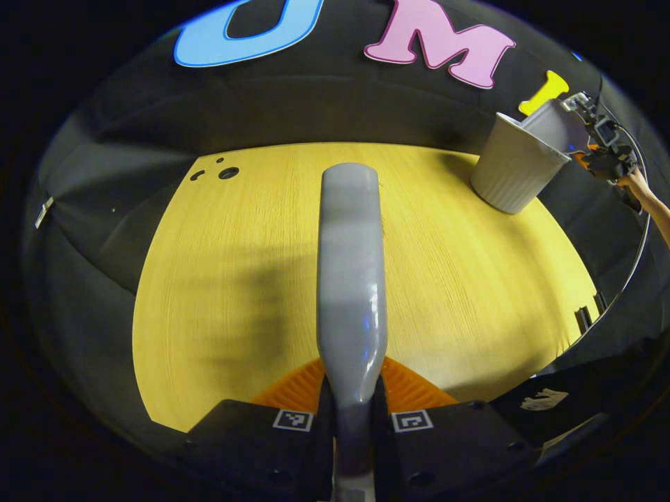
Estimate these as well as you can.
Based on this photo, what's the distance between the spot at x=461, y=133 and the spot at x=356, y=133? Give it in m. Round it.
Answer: It comes to 0.33 m.
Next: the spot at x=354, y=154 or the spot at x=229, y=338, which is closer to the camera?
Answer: Looks like the spot at x=229, y=338.
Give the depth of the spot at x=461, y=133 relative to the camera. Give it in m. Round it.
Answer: 0.52 m from the camera.
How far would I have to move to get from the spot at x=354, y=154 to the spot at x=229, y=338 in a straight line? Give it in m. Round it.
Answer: About 0.54 m apart.
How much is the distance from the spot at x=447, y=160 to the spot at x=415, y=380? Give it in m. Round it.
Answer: Somewhere around 0.68 m.
